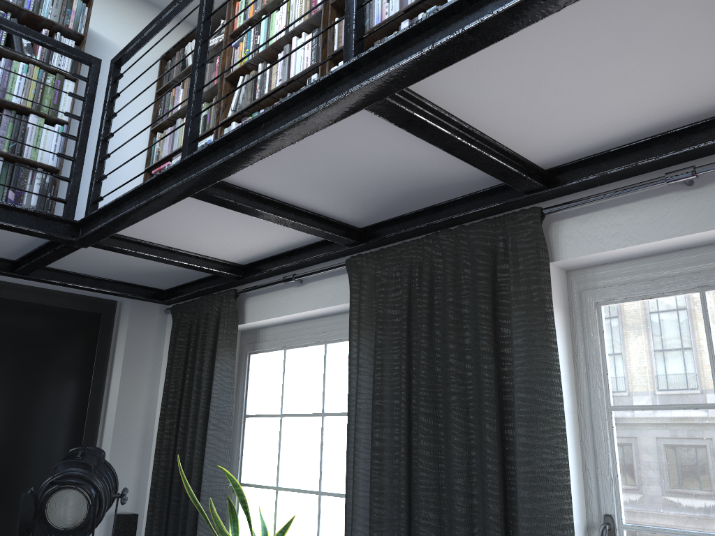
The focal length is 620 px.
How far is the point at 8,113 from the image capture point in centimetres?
330

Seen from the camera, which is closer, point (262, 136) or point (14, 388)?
point (262, 136)

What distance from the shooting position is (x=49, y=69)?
3.46m

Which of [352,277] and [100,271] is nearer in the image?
[352,277]

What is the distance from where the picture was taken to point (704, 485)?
173cm

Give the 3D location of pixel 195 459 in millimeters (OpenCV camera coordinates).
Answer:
(-808, 1082, 3091)

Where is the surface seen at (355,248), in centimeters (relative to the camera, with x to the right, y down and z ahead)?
(-1, 2, 272)

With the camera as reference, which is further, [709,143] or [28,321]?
[28,321]

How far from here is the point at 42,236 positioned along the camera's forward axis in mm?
2654

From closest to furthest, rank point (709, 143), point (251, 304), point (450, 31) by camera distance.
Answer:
1. point (450, 31)
2. point (709, 143)
3. point (251, 304)

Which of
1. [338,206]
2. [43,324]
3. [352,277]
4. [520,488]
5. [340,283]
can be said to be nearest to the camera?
[520,488]

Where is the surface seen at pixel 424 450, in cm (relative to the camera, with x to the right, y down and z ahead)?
(23, 71, 212)

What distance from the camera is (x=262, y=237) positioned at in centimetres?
285

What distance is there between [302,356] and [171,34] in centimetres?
266

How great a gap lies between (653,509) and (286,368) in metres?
1.85

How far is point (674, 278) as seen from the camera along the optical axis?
6.21 feet

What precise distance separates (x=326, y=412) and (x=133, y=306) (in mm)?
1590

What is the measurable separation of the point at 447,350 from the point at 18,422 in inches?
99.7

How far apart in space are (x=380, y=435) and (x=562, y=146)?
3.95 feet

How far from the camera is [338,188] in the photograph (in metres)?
2.28

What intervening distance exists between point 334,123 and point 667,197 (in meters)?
1.02

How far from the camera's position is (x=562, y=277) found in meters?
2.14

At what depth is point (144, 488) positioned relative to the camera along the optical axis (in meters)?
3.63
